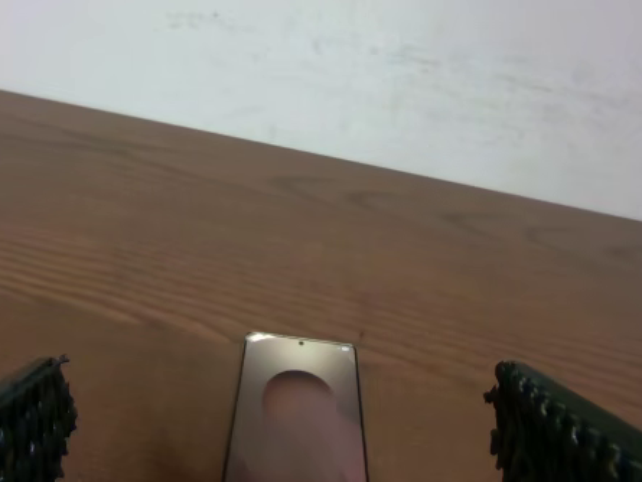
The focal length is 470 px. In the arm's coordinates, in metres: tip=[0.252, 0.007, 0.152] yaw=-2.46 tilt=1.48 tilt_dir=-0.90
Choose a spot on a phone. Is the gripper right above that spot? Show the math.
Phone: at (297, 423)
Spot straight below the gripper: below the picture
Offset right in the picture ≈ 0.033 m
Offset up in the picture ≈ 0.109 m
Picture right, in the arm's axes = (cos(yaw), sin(yaw)) = (cos(-2.46), sin(-2.46)) = (-0.777, -0.630)
Picture up, in the arm's axes = (-sin(yaw), cos(yaw)) = (0.630, -0.777)
Move = offset right * picture right + offset up * picture up = 0.033 * (-0.777, -0.630) + 0.109 * (0.630, -0.777) = (0.043, -0.105) m
Goal = tip + move = (0.252, 0.007) + (0.043, -0.105) = (0.295, -0.098) m
Distance to move = sqrt(0.043^2 + (-0.105)^2) = 0.113 m
Lined up (within 0.02 m)? 0.113 >= 0.02, so no
